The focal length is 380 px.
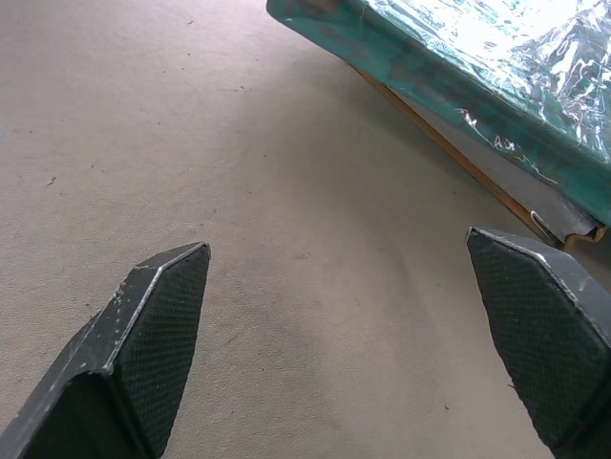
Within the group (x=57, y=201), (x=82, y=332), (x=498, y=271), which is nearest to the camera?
(x=82, y=332)

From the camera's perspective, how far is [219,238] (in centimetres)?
13.2

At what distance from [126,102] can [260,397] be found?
125 mm

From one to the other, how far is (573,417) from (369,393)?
68mm

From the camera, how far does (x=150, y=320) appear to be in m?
0.068

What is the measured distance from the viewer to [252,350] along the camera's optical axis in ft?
0.380

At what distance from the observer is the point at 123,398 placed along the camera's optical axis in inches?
2.39

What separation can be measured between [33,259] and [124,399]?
0.237 ft

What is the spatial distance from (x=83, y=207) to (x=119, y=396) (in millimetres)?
82

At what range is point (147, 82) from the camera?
0.163 m

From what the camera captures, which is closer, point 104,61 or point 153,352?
point 153,352

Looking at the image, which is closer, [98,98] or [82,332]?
[82,332]

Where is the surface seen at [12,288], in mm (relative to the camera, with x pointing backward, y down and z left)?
(-104, 16, 82)

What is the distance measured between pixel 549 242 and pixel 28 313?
22.7 centimetres

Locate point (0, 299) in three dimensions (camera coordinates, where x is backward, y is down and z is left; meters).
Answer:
(-0.102, 0.019, 0.083)

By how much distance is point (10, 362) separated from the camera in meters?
0.095

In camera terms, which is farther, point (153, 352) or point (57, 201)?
point (57, 201)

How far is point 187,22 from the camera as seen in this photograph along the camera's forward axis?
19.8cm

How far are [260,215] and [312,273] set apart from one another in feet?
0.097

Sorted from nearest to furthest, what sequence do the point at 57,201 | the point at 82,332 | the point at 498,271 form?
the point at 82,332
the point at 498,271
the point at 57,201

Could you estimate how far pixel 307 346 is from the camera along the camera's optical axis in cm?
12.3

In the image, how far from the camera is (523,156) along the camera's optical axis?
0.153m

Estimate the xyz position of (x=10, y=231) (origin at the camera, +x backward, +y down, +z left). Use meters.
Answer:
(-0.111, 0.000, 0.088)
